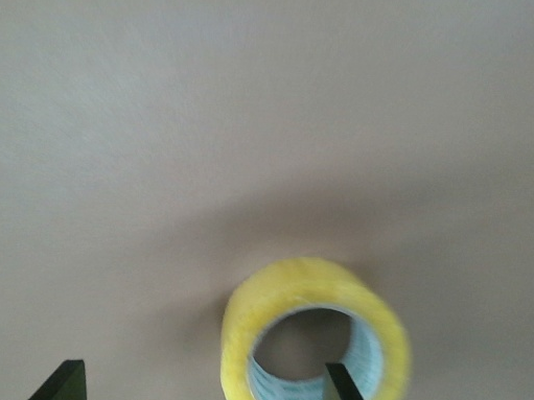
In the photo, the tape seen at column 314, row 351 is found to the right of the gripper.
Looking down the gripper's axis, the fingertips are behind the tape seen at column 314, row 351 by 4 inches.
